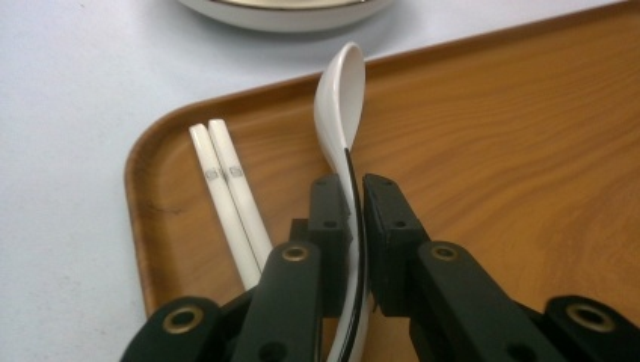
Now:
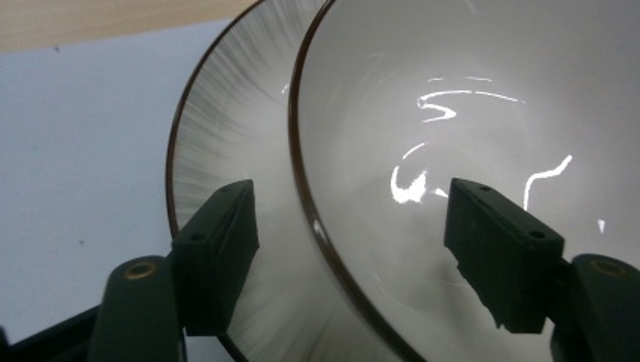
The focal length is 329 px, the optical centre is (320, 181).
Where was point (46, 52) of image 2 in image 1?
out of view
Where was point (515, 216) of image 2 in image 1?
on the gripper
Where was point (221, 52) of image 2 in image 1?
out of view
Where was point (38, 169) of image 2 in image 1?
out of view
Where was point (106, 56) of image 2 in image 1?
out of view
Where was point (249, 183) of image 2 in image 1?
on the gripper
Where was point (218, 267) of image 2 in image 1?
on the gripper
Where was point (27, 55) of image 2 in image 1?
out of view
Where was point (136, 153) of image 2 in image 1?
out of view
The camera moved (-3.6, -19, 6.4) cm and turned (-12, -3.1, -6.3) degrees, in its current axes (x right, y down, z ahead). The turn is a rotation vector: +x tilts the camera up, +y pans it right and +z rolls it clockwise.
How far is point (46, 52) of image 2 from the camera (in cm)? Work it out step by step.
Same point in image 1: out of view, so can't triangulate
Depth ≈ 14.8 cm
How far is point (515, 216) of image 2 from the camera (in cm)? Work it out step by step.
Same point in image 1: it moves with the camera, so can't triangulate
Depth ≈ 7.1 cm
